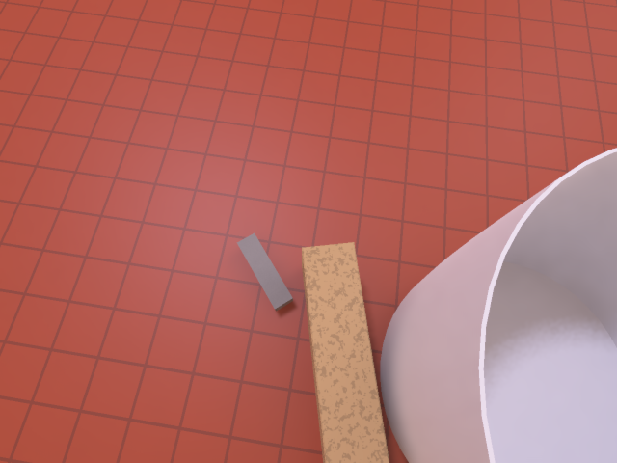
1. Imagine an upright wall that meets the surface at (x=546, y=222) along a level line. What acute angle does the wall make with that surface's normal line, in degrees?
89
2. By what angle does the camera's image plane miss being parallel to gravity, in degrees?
71
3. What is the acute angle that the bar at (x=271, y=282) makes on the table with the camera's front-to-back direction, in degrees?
34
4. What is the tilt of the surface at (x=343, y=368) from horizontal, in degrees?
0
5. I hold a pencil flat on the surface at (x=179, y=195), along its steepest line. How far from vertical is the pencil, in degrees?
90
